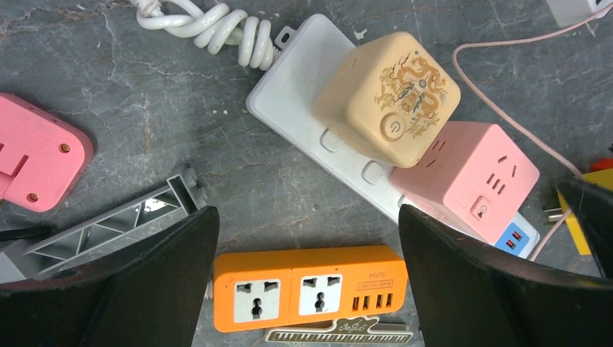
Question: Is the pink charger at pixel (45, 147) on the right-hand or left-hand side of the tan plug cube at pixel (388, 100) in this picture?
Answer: left

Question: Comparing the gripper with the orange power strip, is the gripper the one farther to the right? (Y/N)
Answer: Y

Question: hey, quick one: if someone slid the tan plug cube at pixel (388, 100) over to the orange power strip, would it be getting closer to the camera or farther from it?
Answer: farther

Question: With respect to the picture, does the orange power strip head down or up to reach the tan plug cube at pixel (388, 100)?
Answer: up

